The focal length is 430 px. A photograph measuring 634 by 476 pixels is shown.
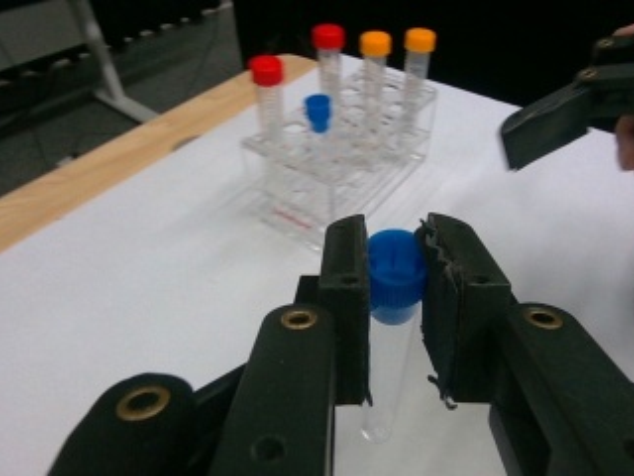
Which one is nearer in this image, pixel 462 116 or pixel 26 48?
pixel 462 116

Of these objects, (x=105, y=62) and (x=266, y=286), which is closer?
(x=266, y=286)

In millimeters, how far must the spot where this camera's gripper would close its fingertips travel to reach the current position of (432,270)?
26

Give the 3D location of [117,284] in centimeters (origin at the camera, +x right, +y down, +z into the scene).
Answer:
(-14.0, 3.3, 31.7)

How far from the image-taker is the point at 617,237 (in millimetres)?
327

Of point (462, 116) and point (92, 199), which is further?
point (462, 116)

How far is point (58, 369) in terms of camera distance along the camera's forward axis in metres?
0.272

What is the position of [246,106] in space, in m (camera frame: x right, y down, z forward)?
(-0.084, -0.160, 0.532)

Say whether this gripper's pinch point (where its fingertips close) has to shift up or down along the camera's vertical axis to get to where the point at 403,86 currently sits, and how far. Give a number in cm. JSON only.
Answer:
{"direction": "up", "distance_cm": 13.4}

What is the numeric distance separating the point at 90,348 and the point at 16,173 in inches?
57.33

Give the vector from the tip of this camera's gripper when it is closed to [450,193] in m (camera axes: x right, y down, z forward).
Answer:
(0.100, -0.047, 0.263)

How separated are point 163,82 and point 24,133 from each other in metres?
0.551

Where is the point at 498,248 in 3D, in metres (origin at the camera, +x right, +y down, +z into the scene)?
(0.142, 0.008, 0.325)

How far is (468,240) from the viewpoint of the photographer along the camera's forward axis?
8.7 centimetres

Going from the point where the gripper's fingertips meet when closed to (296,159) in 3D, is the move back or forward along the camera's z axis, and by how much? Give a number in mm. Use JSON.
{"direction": "forward", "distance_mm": 181}

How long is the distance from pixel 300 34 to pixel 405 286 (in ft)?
5.115

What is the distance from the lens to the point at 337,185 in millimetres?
281

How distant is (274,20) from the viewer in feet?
4.666

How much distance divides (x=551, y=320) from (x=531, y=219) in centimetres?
31.5

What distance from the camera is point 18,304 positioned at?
0.309 m

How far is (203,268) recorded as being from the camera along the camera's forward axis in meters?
0.325

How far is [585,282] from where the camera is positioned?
297mm

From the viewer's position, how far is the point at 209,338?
28.3 centimetres

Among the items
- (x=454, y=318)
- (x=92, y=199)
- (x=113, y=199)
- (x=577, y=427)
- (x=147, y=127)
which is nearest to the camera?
(x=577, y=427)

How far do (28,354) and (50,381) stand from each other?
0.094 feet

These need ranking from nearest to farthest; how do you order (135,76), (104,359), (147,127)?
1. (104,359)
2. (147,127)
3. (135,76)

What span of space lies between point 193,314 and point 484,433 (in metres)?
0.195
